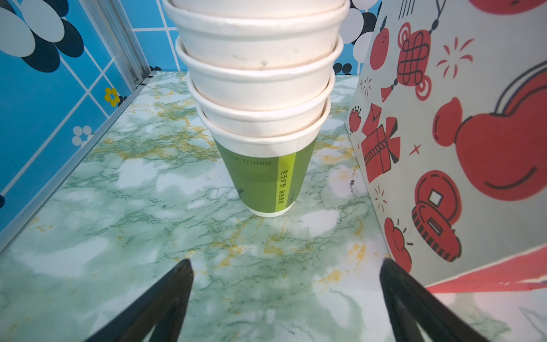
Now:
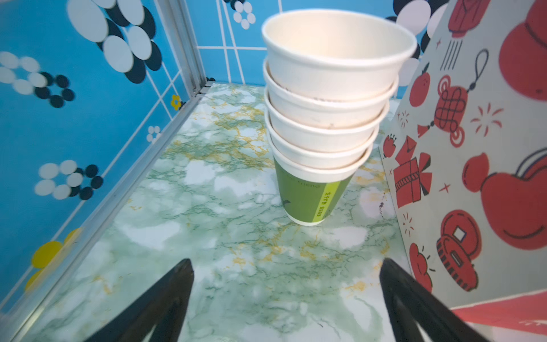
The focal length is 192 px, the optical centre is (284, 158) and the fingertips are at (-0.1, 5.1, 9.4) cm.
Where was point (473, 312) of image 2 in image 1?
[457, 283]
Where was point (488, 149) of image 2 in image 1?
[459, 92]
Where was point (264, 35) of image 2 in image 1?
out of view
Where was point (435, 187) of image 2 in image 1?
[404, 152]
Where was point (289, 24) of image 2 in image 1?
out of view
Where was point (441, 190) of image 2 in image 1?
[411, 153]
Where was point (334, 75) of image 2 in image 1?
out of view
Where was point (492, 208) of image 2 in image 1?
[469, 160]
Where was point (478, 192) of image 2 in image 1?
[452, 145]
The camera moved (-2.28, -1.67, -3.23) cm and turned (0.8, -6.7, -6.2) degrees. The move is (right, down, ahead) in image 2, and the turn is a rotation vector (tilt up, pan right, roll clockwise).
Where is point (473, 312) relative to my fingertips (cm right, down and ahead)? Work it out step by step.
Match in image 1: (457, 283)
Lens distortion: small, but non-square pixels can throw off triangulation
Depth ≈ 14.7 cm
Right of the camera ≈ 14.4 cm
Down from the camera ≈ 11.2 cm
Offset = (right, down, depth) - fingertips = (14.4, 11.2, 14.7) - (-0.1, 5.1, 9.4) = (14.5, 6.1, 5.3) cm
Would closing now pinch that exact spot? no
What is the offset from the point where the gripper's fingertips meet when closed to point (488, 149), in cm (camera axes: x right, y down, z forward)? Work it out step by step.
Match in image 1: (459, 92)
Lens distortion: small
Corrected for the turn = (459, 92) rotated by (-0.8, 6.7, 6.2) degrees = (511, 110)
Disparity in y = 110 - 149 = -39 px
Pixels from centre = 110 - 158 = -48 px
Depth = (focal length × move down - pixels from centre × move ahead) / disparity = (192 × (-1.67) - (-48) × (-3.23)) / (-39) = (-320.64 - 155.04) / (-39) = -475.68 / (-39) = 12.2 cm
Right of the camera = (x - centre x) × depth / focal length = (488 - 284) × 12.2 / 192 = 13.0 cm
Down from the camera = (y - centre y) × depth / focal length = (149 - 158) × 12.2 / 192 = -0.6 cm
Offset = (right, down, depth) - fingertips = (13.0, -0.6, 12.2) - (-0.1, 5.1, 9.4) = (13.1, -5.7, 2.8) cm
Would closing now pinch that exact spot? no
